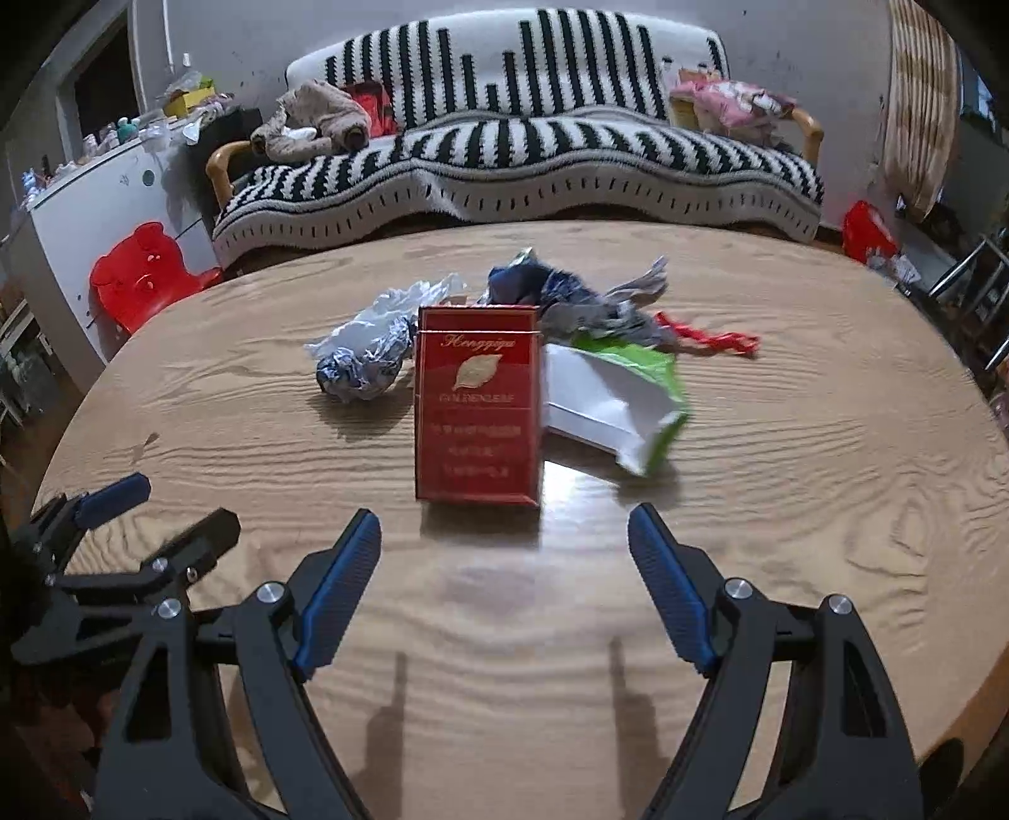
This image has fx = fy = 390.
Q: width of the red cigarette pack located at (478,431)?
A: 5.4 cm or so.
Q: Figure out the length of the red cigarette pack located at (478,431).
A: Roughly 8.6 cm.
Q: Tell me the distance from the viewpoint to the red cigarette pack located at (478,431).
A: It's roughly 16.3 cm from the lens.
